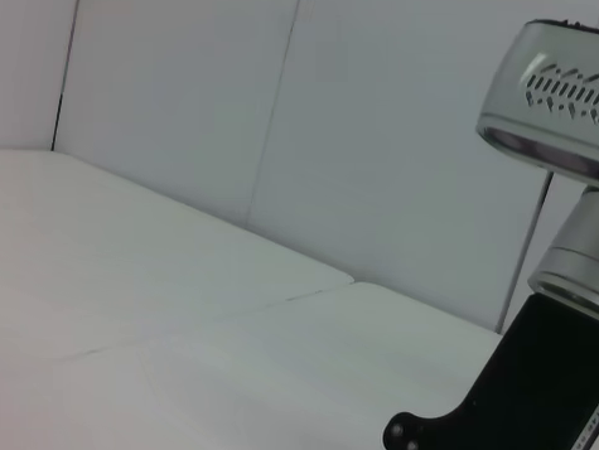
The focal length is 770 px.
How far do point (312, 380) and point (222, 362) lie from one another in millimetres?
77

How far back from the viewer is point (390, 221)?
960 mm

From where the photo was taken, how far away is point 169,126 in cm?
111.4

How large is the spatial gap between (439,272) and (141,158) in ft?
1.58

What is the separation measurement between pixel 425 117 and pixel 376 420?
1.446 feet

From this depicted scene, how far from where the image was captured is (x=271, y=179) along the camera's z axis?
1038 millimetres

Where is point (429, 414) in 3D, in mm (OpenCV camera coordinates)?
(107, 156, 636)

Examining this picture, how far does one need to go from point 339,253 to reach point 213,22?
1.199 ft

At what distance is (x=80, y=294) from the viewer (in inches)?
27.19

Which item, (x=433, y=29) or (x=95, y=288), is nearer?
(x=95, y=288)

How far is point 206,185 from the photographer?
109.3 cm

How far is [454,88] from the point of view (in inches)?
35.60

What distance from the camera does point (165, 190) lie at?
112.8cm

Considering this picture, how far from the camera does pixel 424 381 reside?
702mm

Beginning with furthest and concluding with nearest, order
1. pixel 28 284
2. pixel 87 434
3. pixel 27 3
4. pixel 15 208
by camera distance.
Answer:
1. pixel 27 3
2. pixel 15 208
3. pixel 28 284
4. pixel 87 434

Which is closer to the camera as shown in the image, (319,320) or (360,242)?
(319,320)

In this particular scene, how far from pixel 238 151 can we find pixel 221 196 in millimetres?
69

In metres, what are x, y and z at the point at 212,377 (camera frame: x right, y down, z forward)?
(-0.068, 0.119, 0.598)

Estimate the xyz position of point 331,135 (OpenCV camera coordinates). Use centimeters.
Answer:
(4.1, -11.5, 98.9)

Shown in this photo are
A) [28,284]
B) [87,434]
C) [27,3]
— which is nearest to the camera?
[87,434]

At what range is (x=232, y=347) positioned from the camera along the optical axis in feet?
2.18

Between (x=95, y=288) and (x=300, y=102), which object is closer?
(x=95, y=288)

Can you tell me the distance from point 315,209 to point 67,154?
0.45 meters
